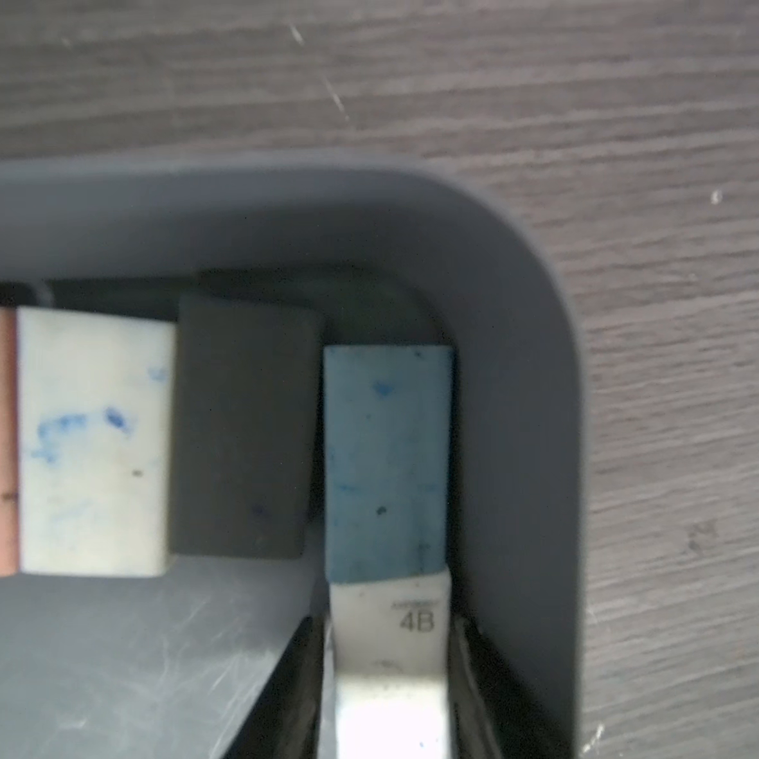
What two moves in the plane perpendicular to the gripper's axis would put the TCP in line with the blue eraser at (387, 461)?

Move the gripper 0.3 cm left and 3.6 cm up.

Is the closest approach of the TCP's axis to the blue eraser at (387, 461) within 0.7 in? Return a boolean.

False

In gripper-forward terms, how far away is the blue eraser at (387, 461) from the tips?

Around 1.0 cm forward.

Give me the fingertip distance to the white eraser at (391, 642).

I'd put it at 0.8 cm.

